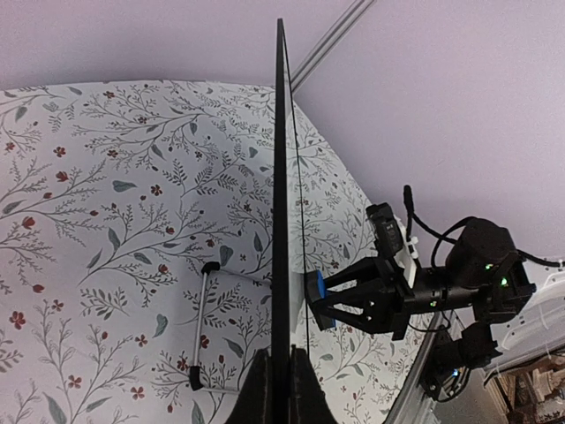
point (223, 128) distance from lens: 53 cm.
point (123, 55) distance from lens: 41 cm.
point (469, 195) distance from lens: 61 cm.
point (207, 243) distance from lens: 38 cm.
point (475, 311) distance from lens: 31 cm.
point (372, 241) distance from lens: 62 cm.
